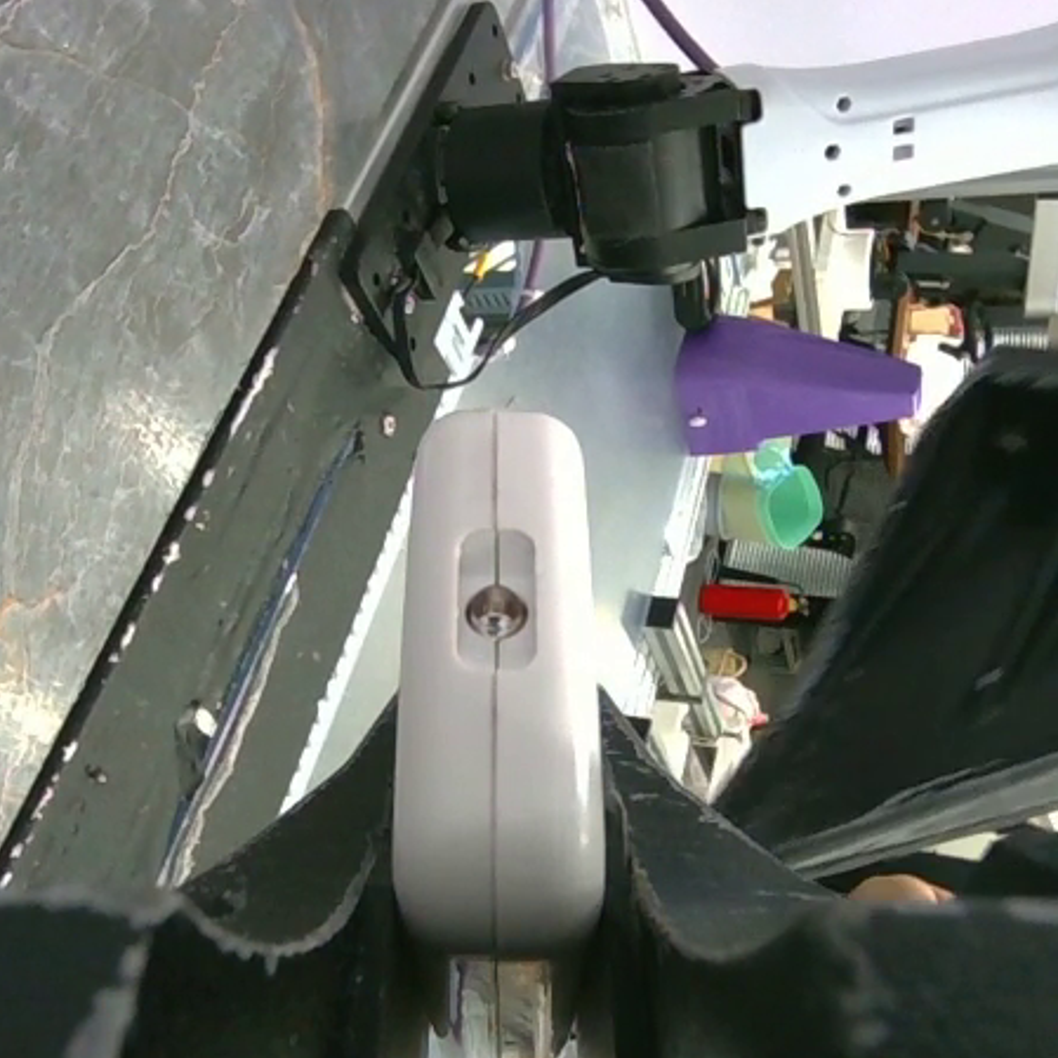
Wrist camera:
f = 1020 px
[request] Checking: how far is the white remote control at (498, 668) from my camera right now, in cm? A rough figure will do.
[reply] Estimated at 8 centimeters.
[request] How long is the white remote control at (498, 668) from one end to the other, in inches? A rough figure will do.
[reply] Around 2 inches, longest side.
